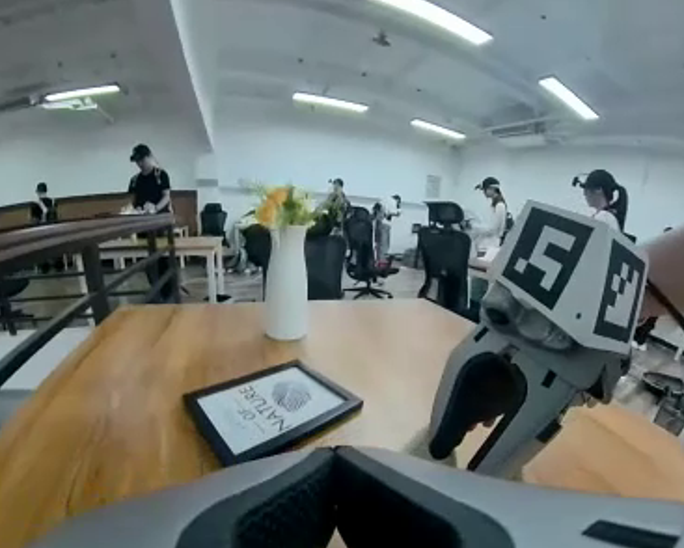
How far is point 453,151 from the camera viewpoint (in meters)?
6.61

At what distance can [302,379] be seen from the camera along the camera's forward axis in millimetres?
429

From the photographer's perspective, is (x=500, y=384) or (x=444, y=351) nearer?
(x=500, y=384)

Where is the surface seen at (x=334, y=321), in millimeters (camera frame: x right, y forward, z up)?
(-19, 739, -126)

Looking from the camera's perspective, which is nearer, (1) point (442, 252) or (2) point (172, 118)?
(1) point (442, 252)

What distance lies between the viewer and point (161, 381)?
1.246 feet

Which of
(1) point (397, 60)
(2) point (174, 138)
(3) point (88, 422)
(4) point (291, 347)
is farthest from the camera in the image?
(2) point (174, 138)

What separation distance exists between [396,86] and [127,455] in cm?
609.7

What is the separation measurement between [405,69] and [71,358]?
214.13 inches

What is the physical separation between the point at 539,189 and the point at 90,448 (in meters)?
6.69

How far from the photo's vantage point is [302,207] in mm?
571

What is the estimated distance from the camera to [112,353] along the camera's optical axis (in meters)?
0.43

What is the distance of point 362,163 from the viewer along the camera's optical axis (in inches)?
238.47

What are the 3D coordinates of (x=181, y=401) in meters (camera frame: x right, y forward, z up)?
(-0.232, 0.342, -0.180)

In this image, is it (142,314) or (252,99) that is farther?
(252,99)

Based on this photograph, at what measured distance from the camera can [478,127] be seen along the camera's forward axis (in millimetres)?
5608

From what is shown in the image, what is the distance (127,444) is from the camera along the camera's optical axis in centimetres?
24.2

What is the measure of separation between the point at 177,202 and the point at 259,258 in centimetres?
474.2

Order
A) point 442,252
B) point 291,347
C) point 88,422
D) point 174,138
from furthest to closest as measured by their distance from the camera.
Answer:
1. point 174,138
2. point 442,252
3. point 291,347
4. point 88,422

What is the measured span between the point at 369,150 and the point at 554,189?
3.82 meters

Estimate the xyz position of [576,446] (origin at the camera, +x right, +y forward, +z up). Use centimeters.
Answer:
(36.5, 31.1, -24.8)

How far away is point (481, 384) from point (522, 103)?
6365 millimetres

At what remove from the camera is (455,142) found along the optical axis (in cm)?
660.4
